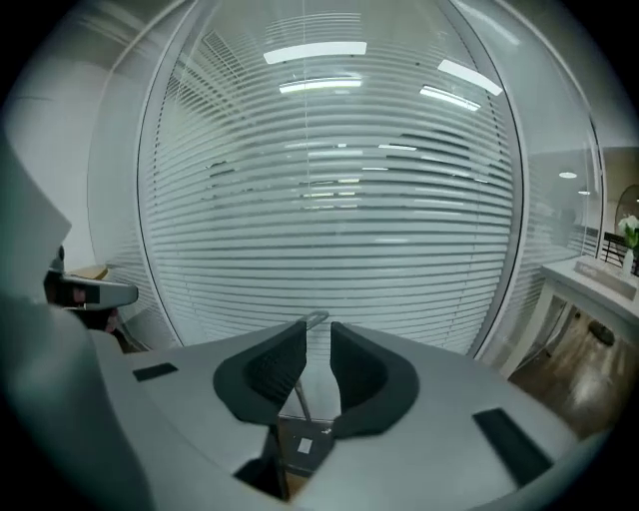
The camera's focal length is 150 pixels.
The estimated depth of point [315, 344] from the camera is 319 millimetres.
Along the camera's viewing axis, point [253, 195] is 242 millimetres out.
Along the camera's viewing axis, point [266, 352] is 62 millimetres out.
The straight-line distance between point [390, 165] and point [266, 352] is 275 millimetres.
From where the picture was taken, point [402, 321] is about 285 millimetres away.
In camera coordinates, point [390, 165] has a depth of 209 millimetres.
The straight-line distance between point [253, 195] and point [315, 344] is 342 millimetres.
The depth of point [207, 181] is 239 millimetres.
